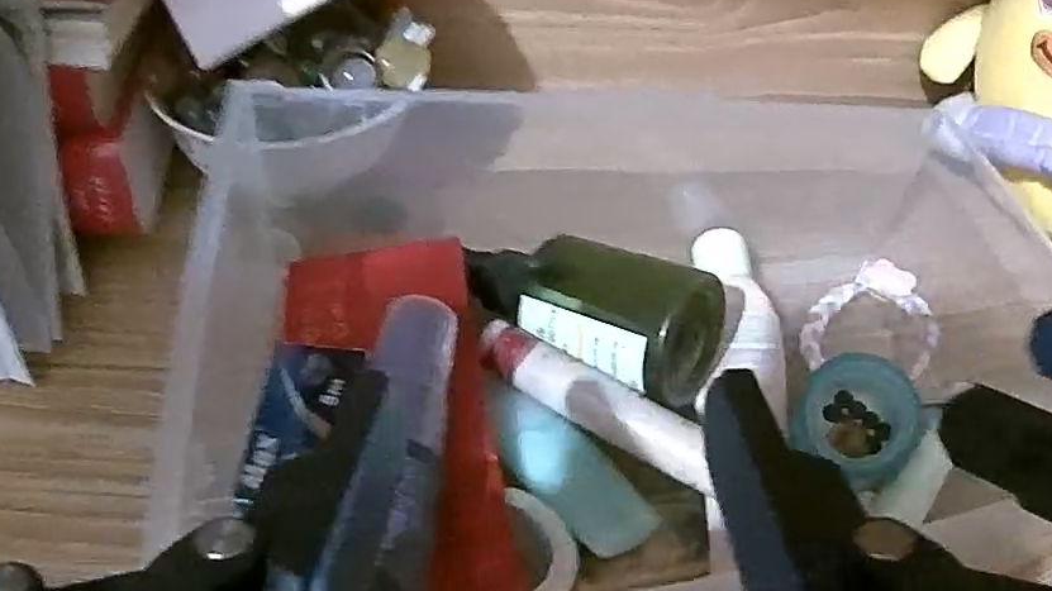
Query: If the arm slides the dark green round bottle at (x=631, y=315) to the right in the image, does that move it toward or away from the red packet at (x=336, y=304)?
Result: away from
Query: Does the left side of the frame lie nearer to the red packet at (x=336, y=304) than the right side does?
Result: yes
